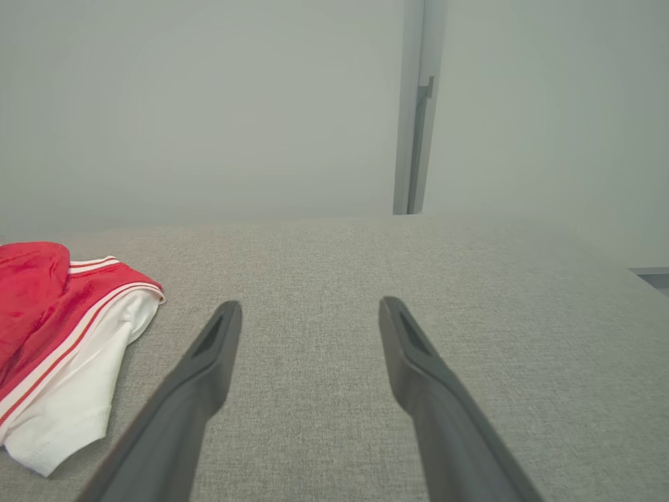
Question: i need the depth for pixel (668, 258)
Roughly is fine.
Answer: Pixel (668, 258) sits 89 centimeters from the camera.

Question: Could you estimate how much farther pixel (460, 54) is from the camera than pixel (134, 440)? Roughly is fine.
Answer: Seen from the camera, pixel (460, 54) lies further off than pixel (134, 440) by about 60 centimeters.

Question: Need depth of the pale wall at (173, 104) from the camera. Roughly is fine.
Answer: The depth at the pale wall at (173, 104) is 66 centimeters.

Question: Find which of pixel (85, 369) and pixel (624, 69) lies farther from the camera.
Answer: For pixel (85, 369) versus pixel (624, 69), the deeper object is pixel (624, 69).

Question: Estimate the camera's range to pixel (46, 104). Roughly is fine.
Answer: The range from the camera to pixel (46, 104) is 64 centimeters.

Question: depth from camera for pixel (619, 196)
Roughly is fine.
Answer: The distance from the camera to pixel (619, 196) comes out to 80 centimeters.

